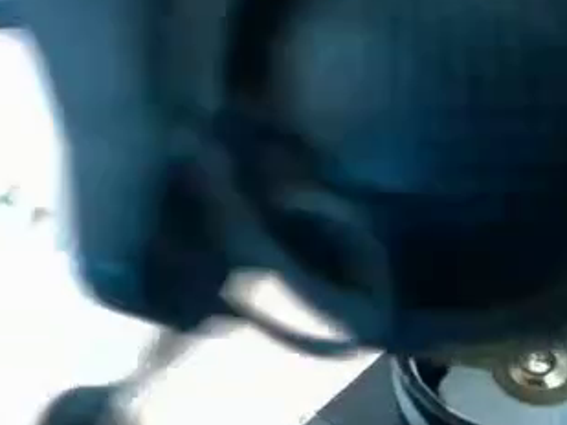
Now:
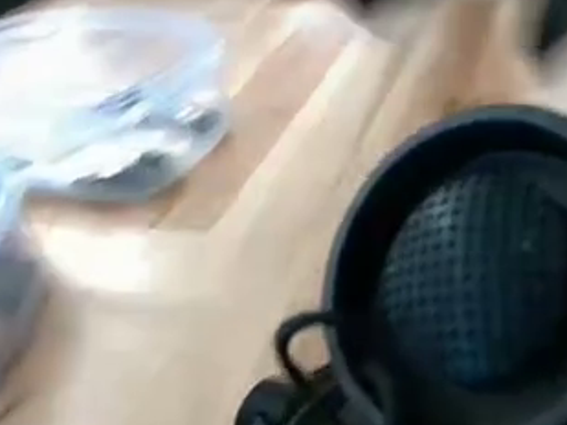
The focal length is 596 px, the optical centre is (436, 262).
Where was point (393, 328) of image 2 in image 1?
moved
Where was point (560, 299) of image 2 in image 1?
moved
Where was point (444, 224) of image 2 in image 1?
moved
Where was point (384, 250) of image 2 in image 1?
moved
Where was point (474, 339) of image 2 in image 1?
moved
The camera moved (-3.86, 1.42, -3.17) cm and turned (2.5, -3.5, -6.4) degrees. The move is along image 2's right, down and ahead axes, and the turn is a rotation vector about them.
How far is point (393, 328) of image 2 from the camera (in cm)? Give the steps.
In image 1: it moved, so can't triangulate
Depth ≈ 6.8 cm
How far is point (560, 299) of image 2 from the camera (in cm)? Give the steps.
In image 1: it moved, so can't triangulate
Depth ≈ 6.1 cm
